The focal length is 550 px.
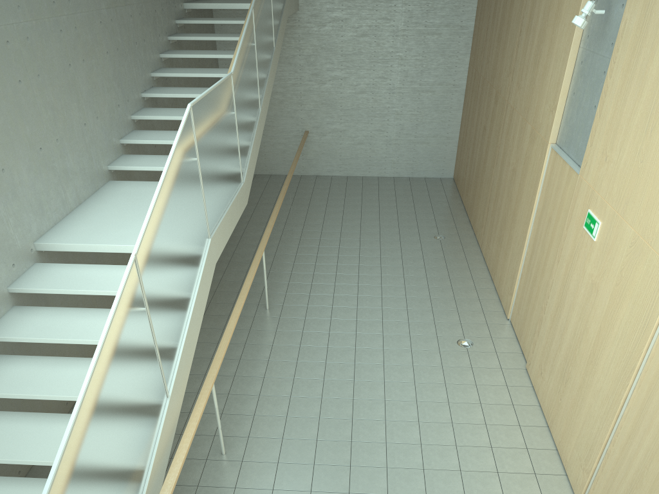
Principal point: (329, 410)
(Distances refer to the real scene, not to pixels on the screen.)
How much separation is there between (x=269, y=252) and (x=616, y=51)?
5.32m

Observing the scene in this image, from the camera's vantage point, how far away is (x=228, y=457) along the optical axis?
4.94 m

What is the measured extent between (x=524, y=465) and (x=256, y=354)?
3.13 metres

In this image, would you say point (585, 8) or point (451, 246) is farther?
point (451, 246)

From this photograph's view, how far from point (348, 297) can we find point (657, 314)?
4381mm

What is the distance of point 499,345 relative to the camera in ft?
21.0

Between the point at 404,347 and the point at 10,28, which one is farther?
the point at 404,347

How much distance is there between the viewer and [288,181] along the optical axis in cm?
845

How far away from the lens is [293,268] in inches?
315

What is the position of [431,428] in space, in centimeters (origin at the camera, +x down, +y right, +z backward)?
(17, 98, -524)

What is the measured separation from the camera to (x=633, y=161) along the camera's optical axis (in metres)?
3.79

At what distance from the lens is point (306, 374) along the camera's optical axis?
594cm

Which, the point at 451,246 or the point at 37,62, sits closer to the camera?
the point at 37,62

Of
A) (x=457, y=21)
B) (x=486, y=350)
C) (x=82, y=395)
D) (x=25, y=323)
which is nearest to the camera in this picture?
(x=82, y=395)

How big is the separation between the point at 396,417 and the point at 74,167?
399 centimetres

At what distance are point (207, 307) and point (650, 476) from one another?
5423 mm

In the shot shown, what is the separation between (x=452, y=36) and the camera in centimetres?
988

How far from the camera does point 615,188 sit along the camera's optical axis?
4047mm

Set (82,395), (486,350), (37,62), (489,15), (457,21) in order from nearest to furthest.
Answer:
(82,395) → (37,62) → (486,350) → (489,15) → (457,21)

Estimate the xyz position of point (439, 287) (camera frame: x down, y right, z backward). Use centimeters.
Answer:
(-169, 152, -753)

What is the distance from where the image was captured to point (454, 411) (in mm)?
5439

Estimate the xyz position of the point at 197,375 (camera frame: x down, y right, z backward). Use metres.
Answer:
(-0.37, -1.43, -5.91)

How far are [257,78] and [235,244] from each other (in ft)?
8.79
